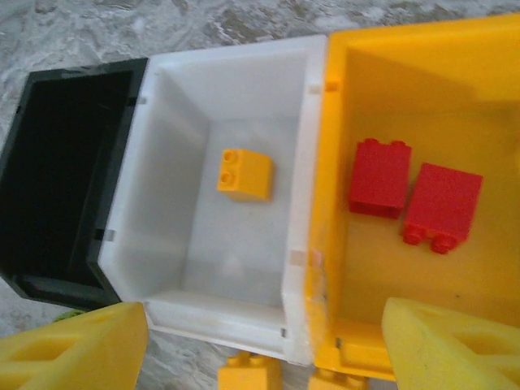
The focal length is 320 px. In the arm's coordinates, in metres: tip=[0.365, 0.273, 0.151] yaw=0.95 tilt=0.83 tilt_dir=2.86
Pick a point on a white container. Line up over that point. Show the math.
White container: at (212, 263)
Spot straight below the gripper: (307, 310)
Gap right in the image ≈ -0.088 m
Gap up in the image ≈ 0.033 m
Image right, in the arm's axes = (cos(yaw), sin(yaw)) = (cos(0.95), sin(0.95)) = (0.582, 0.813)
Image up, in the arm's axes = (-sin(yaw), cos(yaw)) = (-0.813, 0.582)
Move = gap right × image right + gap up × image up = -0.088 × (0.582, 0.813) + 0.033 × (-0.813, 0.582) = (-0.078, -0.052) m
Goal = tip + move = (0.365, 0.273) + (-0.078, -0.052) = (0.287, 0.221) m
Distance to move = √((-0.078)² + (-0.052)²) = 0.094 m
Lined up before the move (within 0.02 m)? 0.094 ≥ 0.02, so no
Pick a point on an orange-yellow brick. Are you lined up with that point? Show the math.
Orange-yellow brick: at (246, 170)
Spot straight below the gripper: (307, 310)
Gap right in the image ≈ -0.047 m
Gap up in the image ≈ 0.093 m
Image right, in the arm's axes = (cos(yaw), sin(yaw)) = (cos(0.95), sin(0.95)) = (0.582, 0.813)
Image up, in the arm's axes = (-sin(yaw), cos(yaw)) = (-0.813, 0.582)
Move = gap right × image right + gap up × image up = -0.047 × (0.582, 0.813) + 0.093 × (-0.813, 0.582) = (-0.103, 0.016) m
Goal = tip + move = (0.365, 0.273) + (-0.103, 0.016) = (0.262, 0.289) m
Distance to move = √((-0.103)² + 0.016²) = 0.104 m
Lined up (within 0.02 m)? 0.104 ≥ 0.02, so no
